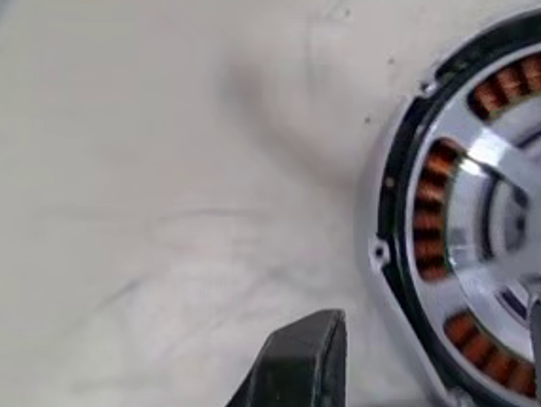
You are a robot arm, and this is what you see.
How far apart, point to point, are pixel (346,263) and pixel (350,223)? Reply in plain English. Taking depth into account, pixel (346,263) and pixel (350,223) are 1.0 cm apart.
Depth of pixel (410,183) from the viewer? Reply in plain English. From where the picture was taken, pixel (410,183) is about 16.9 cm away.
Check whether the distance from the camera to pixel (316,328) is below 6 cm. nope
